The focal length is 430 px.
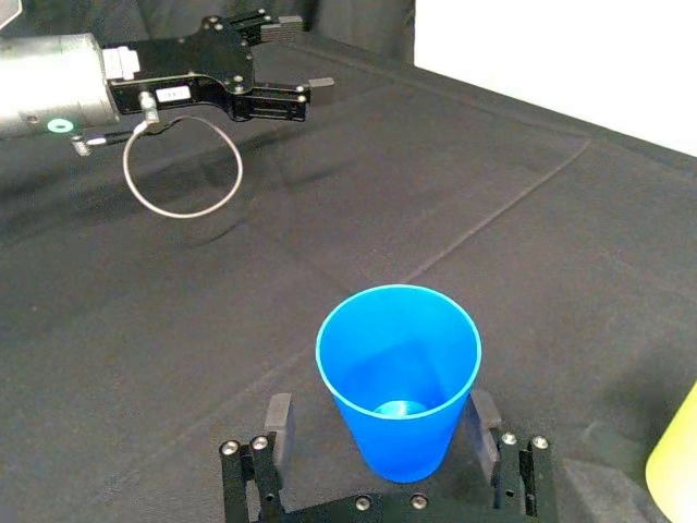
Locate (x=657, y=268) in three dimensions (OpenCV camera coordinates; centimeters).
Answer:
(21.5, 0.0, 29.9)

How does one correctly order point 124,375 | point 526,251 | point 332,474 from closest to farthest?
1. point 332,474
2. point 124,375
3. point 526,251

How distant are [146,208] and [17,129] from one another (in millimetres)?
131

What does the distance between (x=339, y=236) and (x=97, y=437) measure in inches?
8.20

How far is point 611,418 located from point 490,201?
0.657ft

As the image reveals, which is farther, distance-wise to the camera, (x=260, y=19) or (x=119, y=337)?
(x=260, y=19)

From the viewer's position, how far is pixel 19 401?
0.832 feet

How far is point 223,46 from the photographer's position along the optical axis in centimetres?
30.5

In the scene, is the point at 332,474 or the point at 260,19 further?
the point at 260,19

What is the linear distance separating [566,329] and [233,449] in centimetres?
21.3

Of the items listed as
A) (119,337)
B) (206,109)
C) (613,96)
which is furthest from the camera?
(613,96)

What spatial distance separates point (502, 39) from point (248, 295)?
72.8cm

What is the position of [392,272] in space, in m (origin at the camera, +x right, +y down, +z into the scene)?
(0.029, 0.003, 0.313)

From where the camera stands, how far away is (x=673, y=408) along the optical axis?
8.92 inches

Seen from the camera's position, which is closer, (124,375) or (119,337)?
(124,375)

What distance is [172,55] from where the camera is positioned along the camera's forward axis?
0.293m

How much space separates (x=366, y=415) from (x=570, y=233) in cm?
25.8

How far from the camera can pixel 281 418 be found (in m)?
0.162

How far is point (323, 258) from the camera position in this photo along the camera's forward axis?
1.077 feet

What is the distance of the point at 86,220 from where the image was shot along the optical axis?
38.2 centimetres

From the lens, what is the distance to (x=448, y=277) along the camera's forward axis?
30.6 cm

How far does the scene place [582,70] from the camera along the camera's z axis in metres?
0.690

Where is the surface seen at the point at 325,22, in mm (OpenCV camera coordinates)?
(-54, -477, 826)
